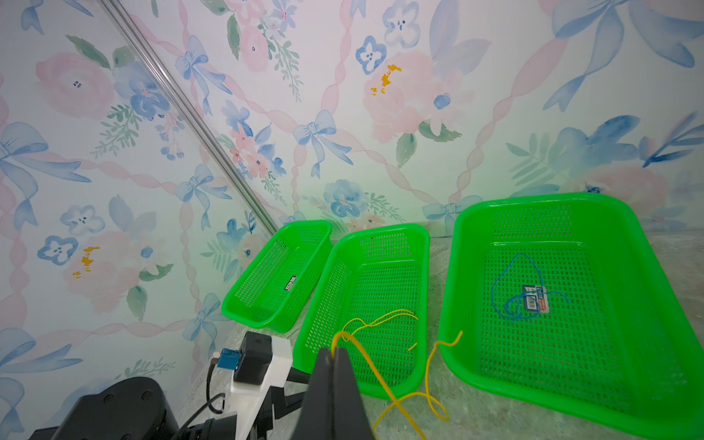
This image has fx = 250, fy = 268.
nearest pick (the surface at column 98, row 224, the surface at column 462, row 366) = surface at column 462, row 366
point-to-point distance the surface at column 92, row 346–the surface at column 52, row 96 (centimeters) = 55.6
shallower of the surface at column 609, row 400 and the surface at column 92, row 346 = surface at column 609, row 400
